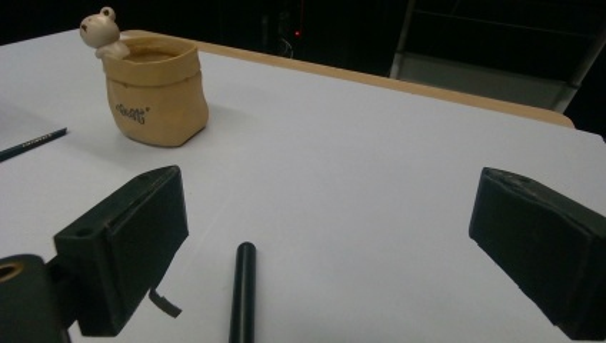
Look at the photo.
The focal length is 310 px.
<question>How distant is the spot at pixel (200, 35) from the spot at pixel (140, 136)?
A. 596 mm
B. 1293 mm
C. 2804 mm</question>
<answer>B.</answer>
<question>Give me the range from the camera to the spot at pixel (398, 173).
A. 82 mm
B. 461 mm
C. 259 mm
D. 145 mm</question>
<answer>C.</answer>
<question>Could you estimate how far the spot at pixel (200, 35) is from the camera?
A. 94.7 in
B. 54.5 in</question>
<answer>B.</answer>
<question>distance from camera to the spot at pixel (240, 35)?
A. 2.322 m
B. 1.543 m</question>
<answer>B.</answer>
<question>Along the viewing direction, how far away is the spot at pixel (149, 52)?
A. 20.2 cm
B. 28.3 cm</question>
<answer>B.</answer>
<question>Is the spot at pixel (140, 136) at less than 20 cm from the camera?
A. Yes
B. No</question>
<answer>B.</answer>
